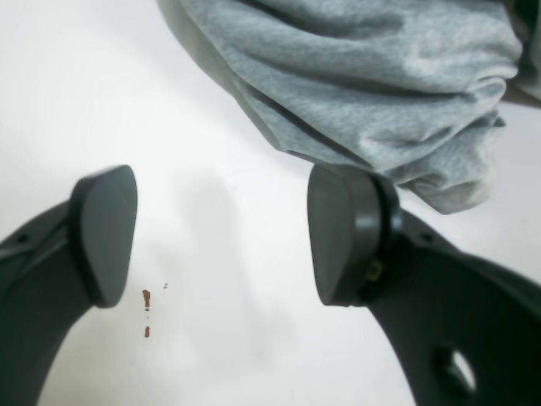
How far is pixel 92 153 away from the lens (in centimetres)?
18.7

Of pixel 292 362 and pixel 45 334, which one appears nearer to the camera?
pixel 45 334

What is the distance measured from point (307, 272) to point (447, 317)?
0.110 metres

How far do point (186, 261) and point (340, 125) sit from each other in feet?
0.349

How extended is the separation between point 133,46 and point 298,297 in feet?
0.631

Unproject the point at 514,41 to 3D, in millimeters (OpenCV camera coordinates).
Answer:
(114, -76, 169)

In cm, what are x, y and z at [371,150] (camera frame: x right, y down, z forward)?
(5.0, -2.6, 17.3)

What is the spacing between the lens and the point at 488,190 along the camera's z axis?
0.194 metres

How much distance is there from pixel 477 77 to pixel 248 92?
0.370 feet

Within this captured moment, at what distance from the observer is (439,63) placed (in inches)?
6.45

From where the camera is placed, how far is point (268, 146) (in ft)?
0.649

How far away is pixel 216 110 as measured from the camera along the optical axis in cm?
20.3

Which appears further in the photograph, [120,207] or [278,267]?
[278,267]

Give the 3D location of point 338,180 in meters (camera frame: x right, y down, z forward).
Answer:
(0.017, -0.006, 0.085)

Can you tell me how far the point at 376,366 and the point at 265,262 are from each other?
7.3cm

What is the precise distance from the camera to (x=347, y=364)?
0.165 m

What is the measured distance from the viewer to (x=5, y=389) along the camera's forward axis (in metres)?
0.057

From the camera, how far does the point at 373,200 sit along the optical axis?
0.078 m

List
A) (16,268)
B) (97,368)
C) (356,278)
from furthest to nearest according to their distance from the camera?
(97,368), (356,278), (16,268)

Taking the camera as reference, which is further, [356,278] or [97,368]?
[97,368]

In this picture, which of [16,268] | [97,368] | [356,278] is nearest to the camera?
[16,268]

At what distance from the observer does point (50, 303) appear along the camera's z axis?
6.8cm

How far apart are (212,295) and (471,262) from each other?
127 mm
